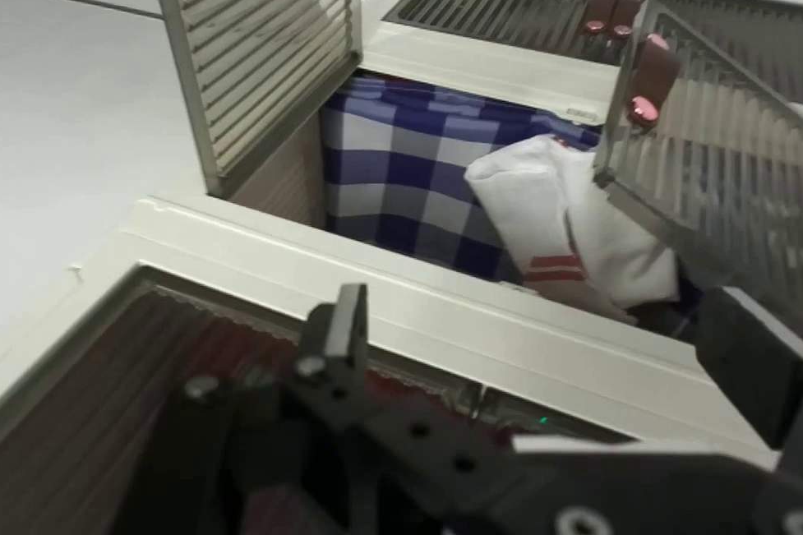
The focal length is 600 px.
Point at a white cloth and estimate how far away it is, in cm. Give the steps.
Position in the image: (593, 262)
Endpoints: (503, 148), (628, 306)
Apparent size = sqrt((628 - 503)^2 + (306 - 148)^2) = 201 px
Real size ≈ 16.1 cm
Distance = focal length * real size / apparent size = 600 * 16.1 / 201 = 48.1 cm
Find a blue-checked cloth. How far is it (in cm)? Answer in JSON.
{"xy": [407, 131], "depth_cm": 51.6}
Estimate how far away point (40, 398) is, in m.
0.276
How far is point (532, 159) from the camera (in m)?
0.478
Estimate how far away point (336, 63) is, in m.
0.484
